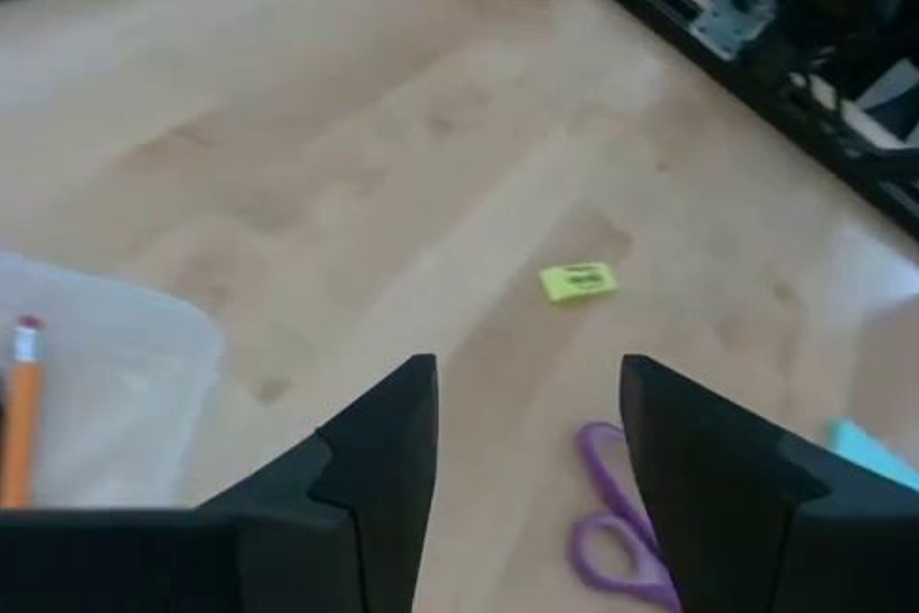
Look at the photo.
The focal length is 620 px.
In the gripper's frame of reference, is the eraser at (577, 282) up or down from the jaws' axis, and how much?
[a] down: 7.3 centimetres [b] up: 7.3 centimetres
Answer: a
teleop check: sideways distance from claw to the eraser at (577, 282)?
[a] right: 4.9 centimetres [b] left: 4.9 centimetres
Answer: a
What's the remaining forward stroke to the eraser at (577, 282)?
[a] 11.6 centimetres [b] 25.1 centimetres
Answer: b
